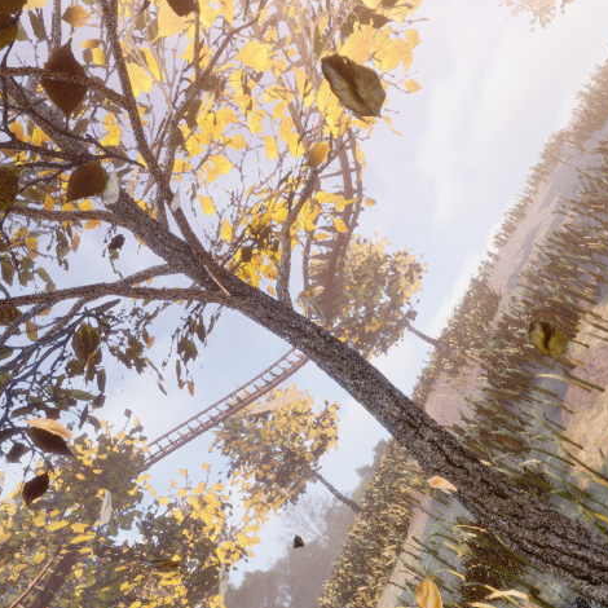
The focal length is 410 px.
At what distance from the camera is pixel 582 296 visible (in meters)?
10.3

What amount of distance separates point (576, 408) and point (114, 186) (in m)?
8.90

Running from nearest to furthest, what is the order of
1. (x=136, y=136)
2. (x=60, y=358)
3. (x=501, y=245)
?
(x=136, y=136) < (x=60, y=358) < (x=501, y=245)

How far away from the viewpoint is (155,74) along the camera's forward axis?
6664 millimetres

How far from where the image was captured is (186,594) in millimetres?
19448

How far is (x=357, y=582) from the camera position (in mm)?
20186

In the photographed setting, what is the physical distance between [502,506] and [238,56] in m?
6.64

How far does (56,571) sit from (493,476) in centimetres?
2583

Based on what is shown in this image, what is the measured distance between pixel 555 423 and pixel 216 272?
291 inches

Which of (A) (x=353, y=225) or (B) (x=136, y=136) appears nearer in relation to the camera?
(B) (x=136, y=136)

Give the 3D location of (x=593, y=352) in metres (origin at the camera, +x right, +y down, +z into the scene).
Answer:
(6.22, 1.07, 8.71)

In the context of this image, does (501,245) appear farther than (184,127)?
Yes

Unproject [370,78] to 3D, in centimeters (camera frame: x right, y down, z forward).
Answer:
(32, -107, 208)

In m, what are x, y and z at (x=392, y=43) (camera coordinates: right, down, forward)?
(1.28, -3.70, 6.25)

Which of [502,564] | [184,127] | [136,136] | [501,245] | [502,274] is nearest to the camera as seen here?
[136,136]

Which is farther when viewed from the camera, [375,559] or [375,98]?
[375,559]

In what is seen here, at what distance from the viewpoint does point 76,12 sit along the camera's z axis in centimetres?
677

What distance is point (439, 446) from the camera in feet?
13.3

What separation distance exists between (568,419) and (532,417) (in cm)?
142

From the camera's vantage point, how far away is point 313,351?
4509 millimetres

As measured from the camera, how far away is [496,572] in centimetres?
732

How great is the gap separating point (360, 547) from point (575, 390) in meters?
20.0

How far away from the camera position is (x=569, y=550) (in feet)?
12.6
